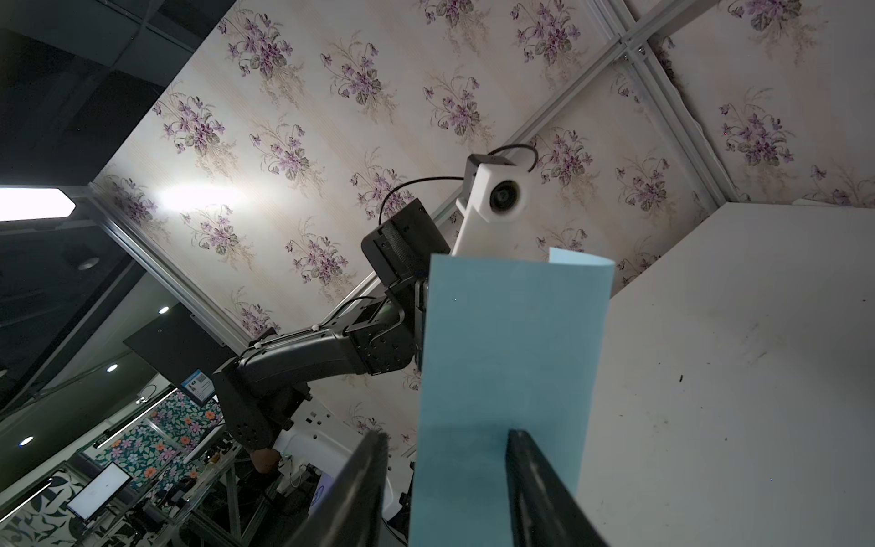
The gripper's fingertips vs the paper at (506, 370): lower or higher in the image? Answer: The gripper's fingertips are lower in the image.
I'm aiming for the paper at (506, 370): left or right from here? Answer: The answer is right.
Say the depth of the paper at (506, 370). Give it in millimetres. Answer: That's 85mm.
